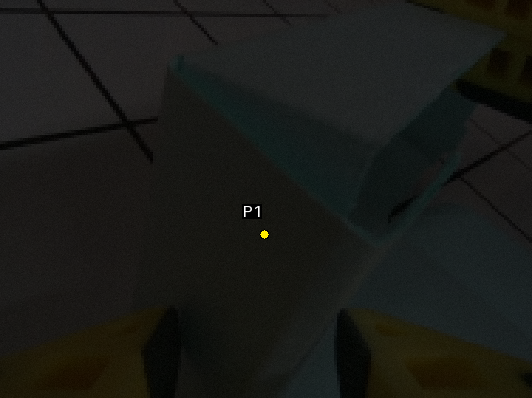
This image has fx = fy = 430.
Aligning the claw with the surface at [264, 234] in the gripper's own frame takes 0.1 cm to the right and 3.3 cm up.
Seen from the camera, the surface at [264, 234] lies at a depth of 6.8 cm.
